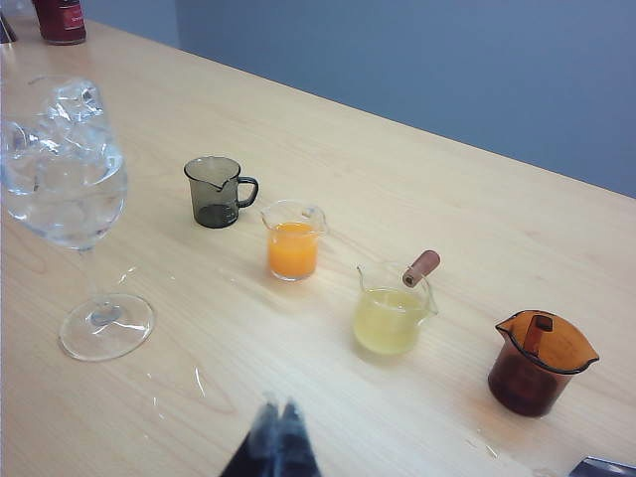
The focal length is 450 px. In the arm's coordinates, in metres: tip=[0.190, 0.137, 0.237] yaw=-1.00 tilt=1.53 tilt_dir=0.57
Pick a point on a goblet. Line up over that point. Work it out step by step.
Goblet: pixel (70, 199)
Spot straight below the gripper: below the image
Error right in the image ≈ -0.145 m
Error up in the image ≈ 0.183 m
Image right, in the arm's axes = (cos(yaw), sin(yaw)) = (cos(-1.00), sin(-1.00)) = (0.540, -0.841)
Image up, in the arm's axes = (-sin(yaw), cos(yaw)) = (0.841, 0.540)
Move = error right · image right + error up · image up = -0.145 · (0.540, -0.841) + 0.183 · (0.841, 0.540) = (0.076, 0.221) m
New position = tip + move = (0.190, 0.137) + (0.076, 0.221) = (0.266, 0.358) m
Distance to move = √(0.076² + 0.221²) = 0.234 m
Lined up to begin with (within 0.02 m)? 0.234 ≥ 0.02, so no
